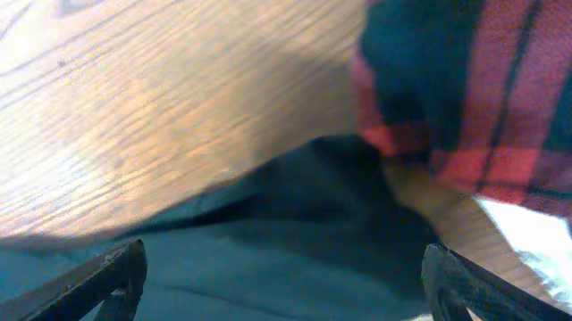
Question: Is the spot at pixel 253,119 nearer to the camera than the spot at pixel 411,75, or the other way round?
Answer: spot at pixel 411,75

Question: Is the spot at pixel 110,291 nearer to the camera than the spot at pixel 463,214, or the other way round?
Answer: spot at pixel 110,291

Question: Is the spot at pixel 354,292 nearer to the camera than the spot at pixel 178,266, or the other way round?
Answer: spot at pixel 354,292

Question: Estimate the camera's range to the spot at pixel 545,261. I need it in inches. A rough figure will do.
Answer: 4

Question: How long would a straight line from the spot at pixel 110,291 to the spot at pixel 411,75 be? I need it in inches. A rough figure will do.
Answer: 5

